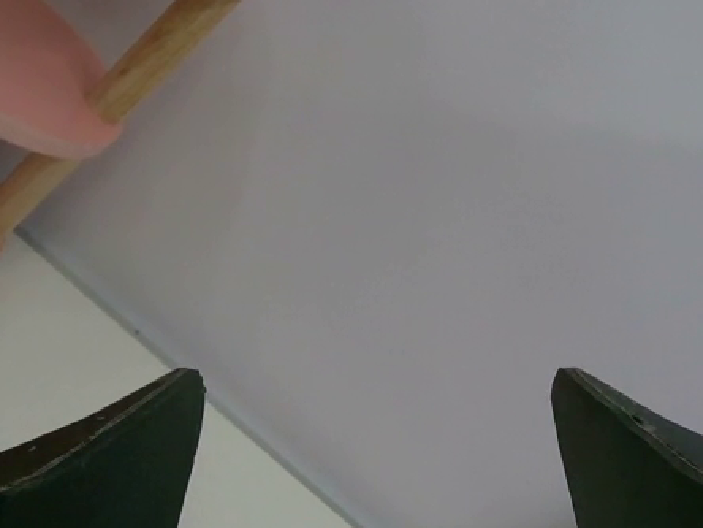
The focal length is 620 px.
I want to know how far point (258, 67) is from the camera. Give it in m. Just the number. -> 0.566
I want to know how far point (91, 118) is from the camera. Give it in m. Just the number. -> 0.470
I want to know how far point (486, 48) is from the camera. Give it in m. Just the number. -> 0.538
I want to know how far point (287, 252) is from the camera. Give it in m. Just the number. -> 0.639
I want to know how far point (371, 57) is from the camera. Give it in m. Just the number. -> 0.552
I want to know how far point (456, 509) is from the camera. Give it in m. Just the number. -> 0.765
